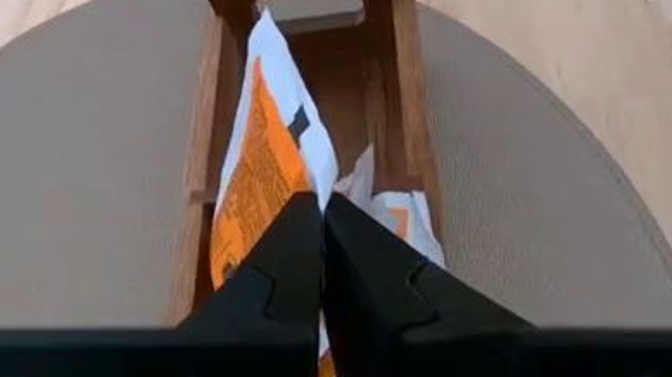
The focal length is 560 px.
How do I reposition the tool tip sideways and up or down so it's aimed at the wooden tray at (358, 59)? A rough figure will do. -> Right by 26 mm; up by 2 mm
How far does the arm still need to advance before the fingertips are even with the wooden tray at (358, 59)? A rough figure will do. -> 127 mm
